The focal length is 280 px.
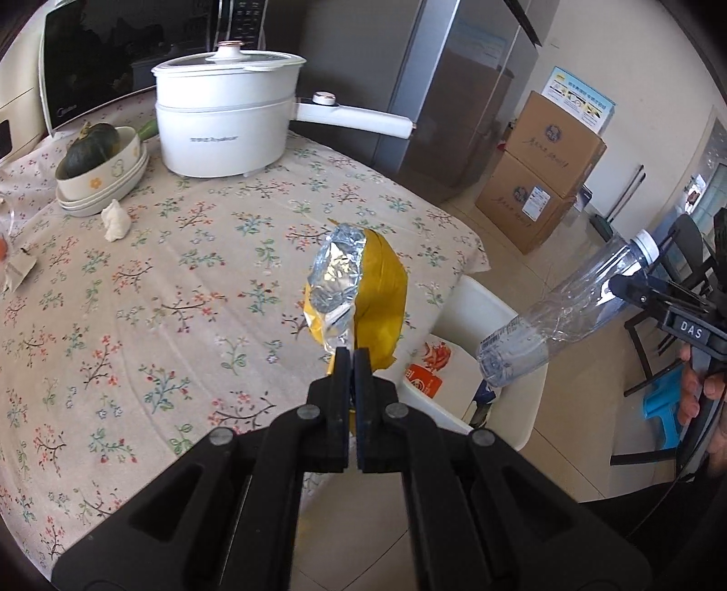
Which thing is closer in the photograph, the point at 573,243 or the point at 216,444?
the point at 216,444

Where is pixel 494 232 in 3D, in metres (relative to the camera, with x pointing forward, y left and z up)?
(1.034, -0.591, 0.221)

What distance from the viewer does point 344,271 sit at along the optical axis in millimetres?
149

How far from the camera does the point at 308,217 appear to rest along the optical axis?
346 millimetres

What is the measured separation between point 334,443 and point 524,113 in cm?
119.6

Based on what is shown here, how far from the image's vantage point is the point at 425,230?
1.251 ft

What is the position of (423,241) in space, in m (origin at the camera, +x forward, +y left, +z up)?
(0.365, -0.097, 0.060)

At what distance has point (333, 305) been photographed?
0.15 meters

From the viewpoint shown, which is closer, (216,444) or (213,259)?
(216,444)

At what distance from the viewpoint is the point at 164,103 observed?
0.25 meters

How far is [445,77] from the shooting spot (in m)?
0.42

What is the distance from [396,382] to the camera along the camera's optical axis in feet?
0.78

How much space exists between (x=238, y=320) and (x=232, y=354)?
0.03 m

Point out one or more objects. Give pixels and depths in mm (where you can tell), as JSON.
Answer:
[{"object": "white trash bin", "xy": [496, 318], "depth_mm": 414}, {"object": "floral-clothed table", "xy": [136, 291], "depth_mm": 226}, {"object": "yellow snack wrapper", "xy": [382, 295], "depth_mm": 152}, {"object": "white electric pot", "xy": [227, 122], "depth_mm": 285}, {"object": "paper scrap", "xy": [17, 267]}, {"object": "crumpled tissue", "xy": [113, 220]}]

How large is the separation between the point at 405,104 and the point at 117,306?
571 mm

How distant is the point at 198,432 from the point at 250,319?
0.11 m

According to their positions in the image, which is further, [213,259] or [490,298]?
[490,298]

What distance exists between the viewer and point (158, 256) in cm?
25.7
